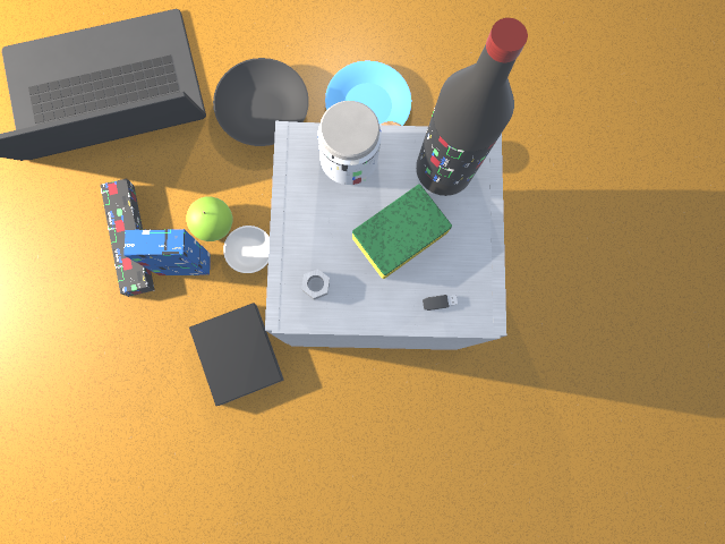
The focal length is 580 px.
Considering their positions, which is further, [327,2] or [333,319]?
[327,2]

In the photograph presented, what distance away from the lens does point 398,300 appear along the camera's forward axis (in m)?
0.727

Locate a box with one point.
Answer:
(236, 354)

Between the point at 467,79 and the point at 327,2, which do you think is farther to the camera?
the point at 327,2

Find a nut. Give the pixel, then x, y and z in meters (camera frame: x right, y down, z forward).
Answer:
[309,278], at (-0.065, 0.008, 0.716)

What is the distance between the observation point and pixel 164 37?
42.67 inches

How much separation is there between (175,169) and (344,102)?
1.631 ft

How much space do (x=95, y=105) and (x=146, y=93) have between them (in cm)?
9.4

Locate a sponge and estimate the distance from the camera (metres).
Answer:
(401, 231), 0.711 metres

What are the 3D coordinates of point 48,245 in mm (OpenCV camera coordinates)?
(-554, -47, 1017)

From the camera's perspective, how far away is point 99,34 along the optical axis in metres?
1.081

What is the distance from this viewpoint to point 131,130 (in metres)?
1.015

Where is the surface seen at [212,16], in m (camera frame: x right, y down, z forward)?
(-0.288, -0.491, 1.108)

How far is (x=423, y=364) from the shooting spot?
1001mm

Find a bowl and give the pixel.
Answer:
[247,249]

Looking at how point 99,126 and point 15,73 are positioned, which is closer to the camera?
point 99,126

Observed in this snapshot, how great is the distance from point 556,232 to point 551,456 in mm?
392

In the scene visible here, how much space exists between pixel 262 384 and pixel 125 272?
0.301m

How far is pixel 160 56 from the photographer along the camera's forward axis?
3.533 ft

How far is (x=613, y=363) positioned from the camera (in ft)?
3.322

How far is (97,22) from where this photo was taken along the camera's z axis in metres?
1.098
